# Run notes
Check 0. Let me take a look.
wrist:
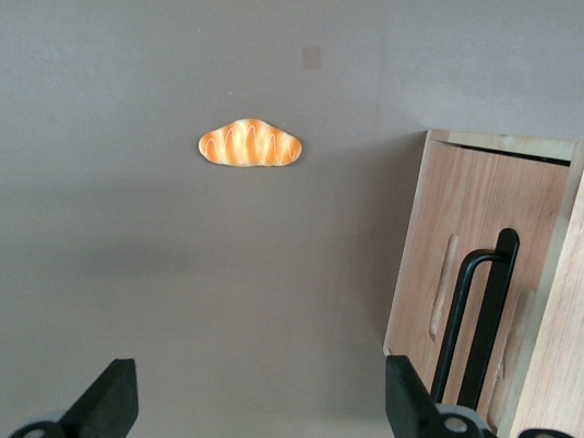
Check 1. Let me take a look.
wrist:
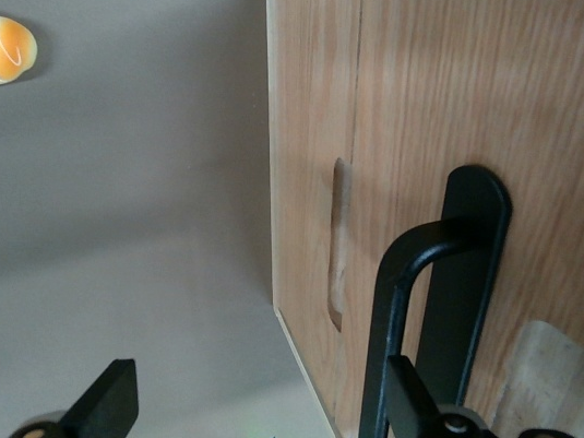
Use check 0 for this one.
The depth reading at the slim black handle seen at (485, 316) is 14.4 inches.
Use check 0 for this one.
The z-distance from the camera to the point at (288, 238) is 24.1 inches.
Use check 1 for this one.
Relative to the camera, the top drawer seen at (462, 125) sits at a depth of 5.8 inches.
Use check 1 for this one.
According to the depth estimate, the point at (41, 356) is 16.1 inches from the camera.
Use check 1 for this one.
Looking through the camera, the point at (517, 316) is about 5.3 inches away.
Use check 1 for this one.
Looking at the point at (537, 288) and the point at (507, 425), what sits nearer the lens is the point at (537, 288).
